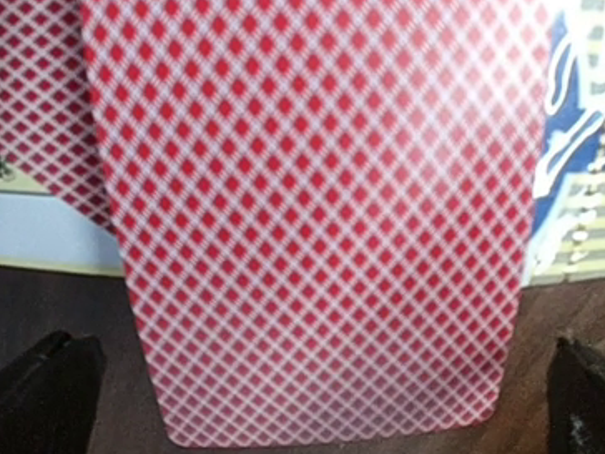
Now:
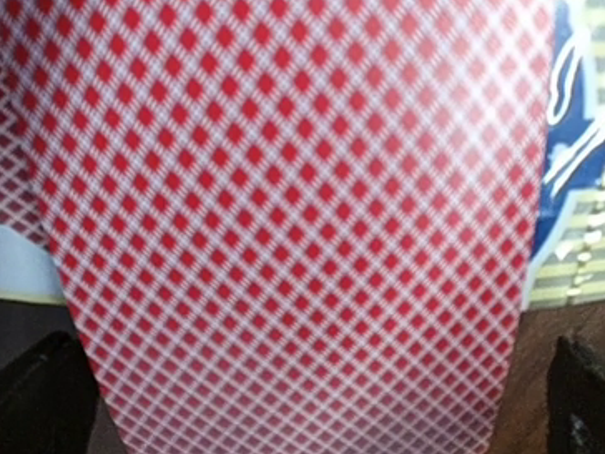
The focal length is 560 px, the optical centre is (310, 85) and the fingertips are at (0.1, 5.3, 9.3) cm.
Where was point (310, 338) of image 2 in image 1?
[327, 309]
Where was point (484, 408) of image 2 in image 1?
[479, 382]
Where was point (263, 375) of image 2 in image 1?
[283, 344]
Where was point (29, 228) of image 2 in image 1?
[79, 200]
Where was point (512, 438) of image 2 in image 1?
[512, 423]
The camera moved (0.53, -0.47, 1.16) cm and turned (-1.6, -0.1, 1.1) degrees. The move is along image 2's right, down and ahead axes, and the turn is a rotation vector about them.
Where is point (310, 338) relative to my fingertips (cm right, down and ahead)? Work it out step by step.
In image 1: (327, 309)
Lens distortion: too large to triangulate
Depth: about 7.2 cm
Right of the camera: about 0.0 cm
Down from the camera: about 3.5 cm
Offset = (right, down, depth) - fingertips = (0.0, 3.5, 7.2) - (0.1, 5.3, 9.3) = (-0.1, -1.8, -2.1) cm
If I closed now, would that point be between the fingertips? no
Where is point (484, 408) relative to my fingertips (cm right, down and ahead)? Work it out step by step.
In image 1: (479, 382)
Lens distortion: too large to triangulate
Depth: about 7.9 cm
Right of the camera: about 2.9 cm
Down from the camera: about 5.4 cm
Offset = (right, down, depth) - fingertips = (2.9, 5.4, 7.9) - (0.1, 5.3, 9.3) = (2.8, 0.1, -1.4) cm
If I closed now, would that point be between the fingertips? maybe
